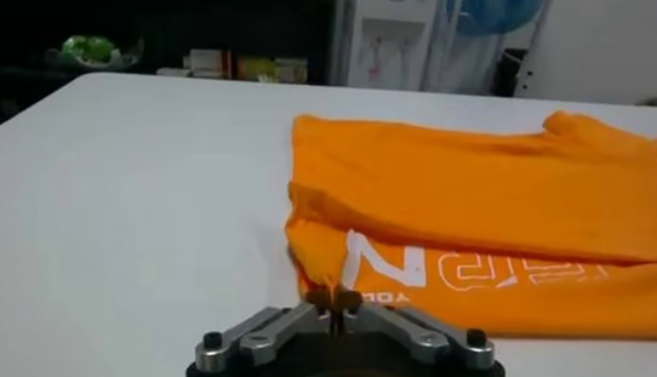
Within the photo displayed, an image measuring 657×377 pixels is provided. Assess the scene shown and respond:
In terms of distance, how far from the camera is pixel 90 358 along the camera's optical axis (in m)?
0.192

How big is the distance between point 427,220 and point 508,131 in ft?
0.894

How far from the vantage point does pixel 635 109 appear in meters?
0.675

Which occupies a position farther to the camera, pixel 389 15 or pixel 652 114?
pixel 389 15

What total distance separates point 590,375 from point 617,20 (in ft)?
7.260

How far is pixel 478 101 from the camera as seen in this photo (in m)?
0.630

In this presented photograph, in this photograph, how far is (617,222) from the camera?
1.155 ft

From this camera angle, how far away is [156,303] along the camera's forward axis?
228 millimetres

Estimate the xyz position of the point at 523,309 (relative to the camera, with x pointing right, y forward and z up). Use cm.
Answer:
(12.0, 24.8, -7.5)

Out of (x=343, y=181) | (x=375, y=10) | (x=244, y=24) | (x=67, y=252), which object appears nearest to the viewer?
(x=67, y=252)

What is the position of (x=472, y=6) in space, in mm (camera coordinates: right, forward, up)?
(528, 1522, 669)

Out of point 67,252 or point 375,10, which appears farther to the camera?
point 375,10

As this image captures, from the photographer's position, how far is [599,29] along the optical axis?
1904 mm

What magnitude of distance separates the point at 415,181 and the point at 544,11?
1.480m

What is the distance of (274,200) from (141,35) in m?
1.746

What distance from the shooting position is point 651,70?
2.022 metres

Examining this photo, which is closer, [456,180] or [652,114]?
[456,180]

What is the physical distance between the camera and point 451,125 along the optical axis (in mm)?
529

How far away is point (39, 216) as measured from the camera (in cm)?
28.7

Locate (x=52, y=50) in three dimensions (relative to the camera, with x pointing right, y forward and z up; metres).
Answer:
(-1.138, 1.605, 0.569)

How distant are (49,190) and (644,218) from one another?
0.512m

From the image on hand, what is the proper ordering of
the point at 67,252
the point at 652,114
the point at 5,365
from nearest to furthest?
1. the point at 5,365
2. the point at 67,252
3. the point at 652,114

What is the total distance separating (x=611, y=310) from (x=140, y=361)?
0.919 ft
